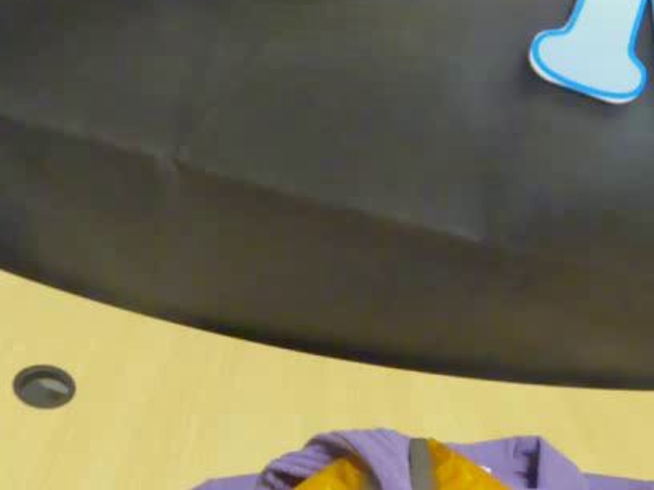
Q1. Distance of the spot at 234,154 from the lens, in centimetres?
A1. 50.2 centimetres.

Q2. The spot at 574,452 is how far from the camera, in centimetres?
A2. 46.6 centimetres.

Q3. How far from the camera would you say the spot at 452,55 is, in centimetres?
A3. 44.7 centimetres.

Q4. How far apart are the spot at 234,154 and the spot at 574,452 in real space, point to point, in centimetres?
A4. 50.7 centimetres.

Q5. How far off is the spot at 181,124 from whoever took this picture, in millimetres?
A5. 495 millimetres.

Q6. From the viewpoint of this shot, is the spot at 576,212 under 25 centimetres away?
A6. No.

